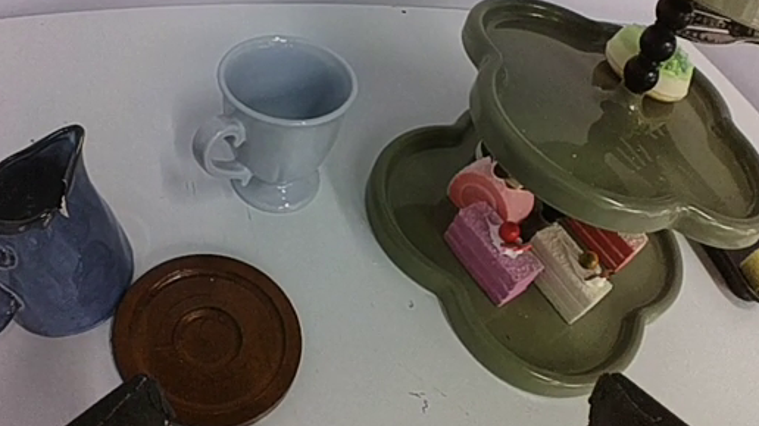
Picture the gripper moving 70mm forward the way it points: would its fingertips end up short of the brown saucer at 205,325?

Yes.

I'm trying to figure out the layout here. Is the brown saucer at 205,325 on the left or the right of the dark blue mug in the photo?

Right.

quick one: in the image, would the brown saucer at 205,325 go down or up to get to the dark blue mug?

Up.

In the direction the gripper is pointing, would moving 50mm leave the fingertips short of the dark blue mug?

Yes.

